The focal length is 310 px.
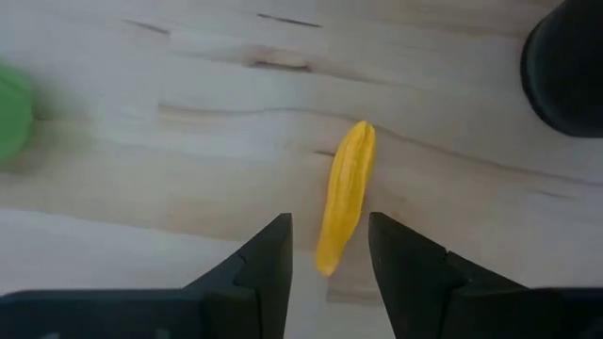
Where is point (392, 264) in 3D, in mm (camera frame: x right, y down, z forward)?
(25, 25, 84)

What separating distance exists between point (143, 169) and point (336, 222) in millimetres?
87

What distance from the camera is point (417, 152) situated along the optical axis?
14.2cm

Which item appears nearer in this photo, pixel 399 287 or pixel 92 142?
pixel 399 287

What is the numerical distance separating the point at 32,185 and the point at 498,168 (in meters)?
0.21

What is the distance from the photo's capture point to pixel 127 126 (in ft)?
0.44

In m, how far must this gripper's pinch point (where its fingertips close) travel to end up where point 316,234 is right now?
0.03

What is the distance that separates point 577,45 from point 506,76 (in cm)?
3.3

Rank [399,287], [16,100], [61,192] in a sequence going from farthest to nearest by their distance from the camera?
1. [61,192]
2. [16,100]
3. [399,287]

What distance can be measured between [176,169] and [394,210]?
10.0cm

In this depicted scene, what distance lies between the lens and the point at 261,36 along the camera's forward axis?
0.14 m

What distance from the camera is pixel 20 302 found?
35 millimetres

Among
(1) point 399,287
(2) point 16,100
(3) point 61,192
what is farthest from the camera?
(3) point 61,192

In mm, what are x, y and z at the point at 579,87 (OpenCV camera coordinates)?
(110, -34, 121)

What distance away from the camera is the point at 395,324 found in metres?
0.08

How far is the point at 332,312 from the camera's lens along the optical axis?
5.43 inches

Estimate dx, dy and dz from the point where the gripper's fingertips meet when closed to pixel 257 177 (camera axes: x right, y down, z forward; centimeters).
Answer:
(-3.1, -1.6, 2.8)

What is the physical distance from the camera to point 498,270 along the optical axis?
144mm

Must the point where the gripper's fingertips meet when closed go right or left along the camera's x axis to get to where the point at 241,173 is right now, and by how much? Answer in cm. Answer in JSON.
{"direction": "left", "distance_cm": 3.8}

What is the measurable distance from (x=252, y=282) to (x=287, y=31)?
0.12 m

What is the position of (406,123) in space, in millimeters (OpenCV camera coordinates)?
(48, -22, 142)

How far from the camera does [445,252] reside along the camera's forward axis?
74 millimetres

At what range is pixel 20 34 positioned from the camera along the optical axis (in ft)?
0.43

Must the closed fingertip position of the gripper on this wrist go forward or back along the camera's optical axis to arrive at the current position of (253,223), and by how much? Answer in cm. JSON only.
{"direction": "forward", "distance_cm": 2.7}

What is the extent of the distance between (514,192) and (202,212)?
0.15 metres

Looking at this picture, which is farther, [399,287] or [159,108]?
[159,108]
